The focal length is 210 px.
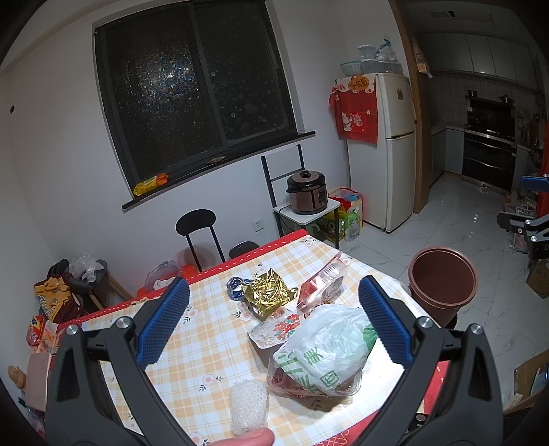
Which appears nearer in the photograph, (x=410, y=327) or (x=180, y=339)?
(x=410, y=327)

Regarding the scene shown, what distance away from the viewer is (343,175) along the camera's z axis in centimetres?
201.3

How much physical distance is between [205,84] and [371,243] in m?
1.829

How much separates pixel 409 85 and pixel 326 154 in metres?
1.031

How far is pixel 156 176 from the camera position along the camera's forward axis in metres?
1.211

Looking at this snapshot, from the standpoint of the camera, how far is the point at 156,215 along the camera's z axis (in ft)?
4.116

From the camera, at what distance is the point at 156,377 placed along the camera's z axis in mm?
365

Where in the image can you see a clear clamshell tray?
(343, 386)

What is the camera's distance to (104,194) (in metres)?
1.019

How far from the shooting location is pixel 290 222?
1570mm

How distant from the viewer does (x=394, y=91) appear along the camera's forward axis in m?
1.157

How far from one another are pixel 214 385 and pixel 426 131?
227.4 centimetres

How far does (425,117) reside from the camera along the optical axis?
55.58 inches

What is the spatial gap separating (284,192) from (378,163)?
813 millimetres

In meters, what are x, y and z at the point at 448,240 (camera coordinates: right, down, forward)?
(1.557, 0.184, 1.411)

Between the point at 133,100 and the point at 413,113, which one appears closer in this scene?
the point at 133,100

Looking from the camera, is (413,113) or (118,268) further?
(413,113)

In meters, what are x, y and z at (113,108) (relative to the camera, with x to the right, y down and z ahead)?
(-1.061, -0.735, 0.935)
